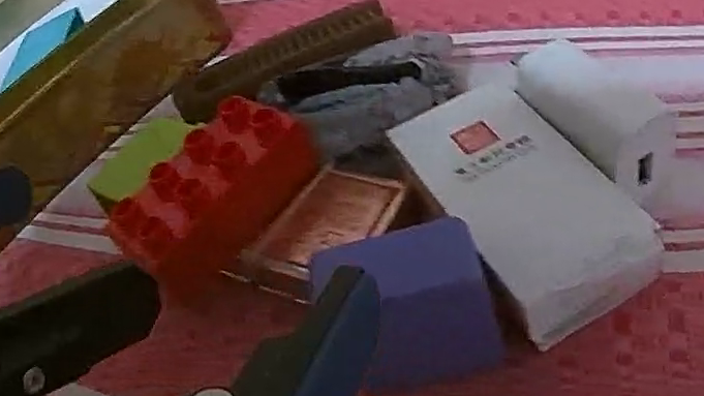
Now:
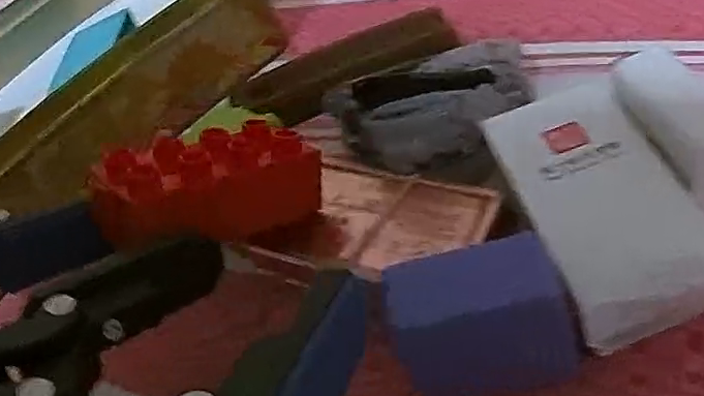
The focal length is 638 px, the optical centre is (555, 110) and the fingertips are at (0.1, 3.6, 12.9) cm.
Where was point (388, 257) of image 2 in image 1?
[303, 248]
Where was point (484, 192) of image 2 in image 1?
[392, 184]
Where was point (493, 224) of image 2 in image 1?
[397, 214]
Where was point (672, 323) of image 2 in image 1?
[607, 308]
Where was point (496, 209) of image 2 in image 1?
[402, 199]
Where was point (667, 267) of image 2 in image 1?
[604, 253]
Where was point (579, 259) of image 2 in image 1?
[500, 244]
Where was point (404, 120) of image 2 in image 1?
[327, 113]
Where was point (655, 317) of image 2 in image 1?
[592, 304]
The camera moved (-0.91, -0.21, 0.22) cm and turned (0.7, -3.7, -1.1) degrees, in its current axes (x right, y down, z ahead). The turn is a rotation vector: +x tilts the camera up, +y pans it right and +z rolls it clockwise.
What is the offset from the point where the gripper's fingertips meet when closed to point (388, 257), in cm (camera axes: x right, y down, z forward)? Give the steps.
Match in image 1: (303, 248)
Lens distortion: too large to triangulate
Estimated depth ≈ 16.7 cm
Right of the camera ≈ -4.6 cm
Down from the camera ≈ 4.0 cm
Offset = (right, down, depth) − fingertips = (-4.6, 4.0, 16.7) − (0.1, 3.6, 12.9) = (-4.7, 0.4, 3.8) cm
Is that point where the fingertips would close? no
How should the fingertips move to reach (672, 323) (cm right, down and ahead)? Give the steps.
Match in image 1: (607, 308)
Lens distortion: too large to triangulate
Estimated depth ≈ 15.4 cm
Right of the camera ≈ 3.0 cm
Down from the camera ≈ 5.4 cm
Offset = (right, down, depth) − fingertips = (3.0, 5.4, 15.4) − (0.1, 3.6, 12.9) = (2.9, 1.8, 2.5) cm
Is that point where the fingertips would close? no
